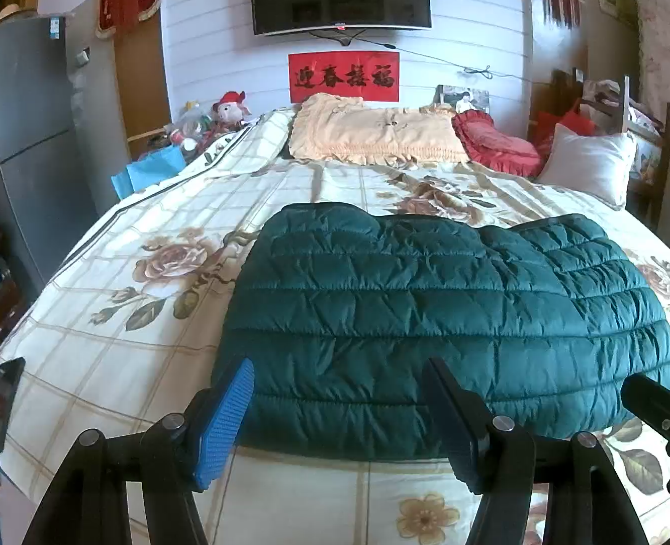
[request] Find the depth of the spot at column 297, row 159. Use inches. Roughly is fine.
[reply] 41 inches
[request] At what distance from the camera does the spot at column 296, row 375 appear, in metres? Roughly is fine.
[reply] 0.19 metres
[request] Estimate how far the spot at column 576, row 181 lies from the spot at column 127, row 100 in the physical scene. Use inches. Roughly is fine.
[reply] 82 inches
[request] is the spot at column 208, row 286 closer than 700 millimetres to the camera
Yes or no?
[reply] yes
